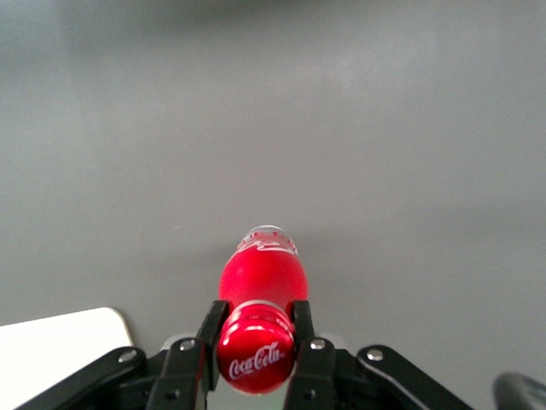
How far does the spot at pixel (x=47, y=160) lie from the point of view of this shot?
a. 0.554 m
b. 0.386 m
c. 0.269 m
a
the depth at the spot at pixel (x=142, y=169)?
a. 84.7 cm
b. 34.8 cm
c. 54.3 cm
c
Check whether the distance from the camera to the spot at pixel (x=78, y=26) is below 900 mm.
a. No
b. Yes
b
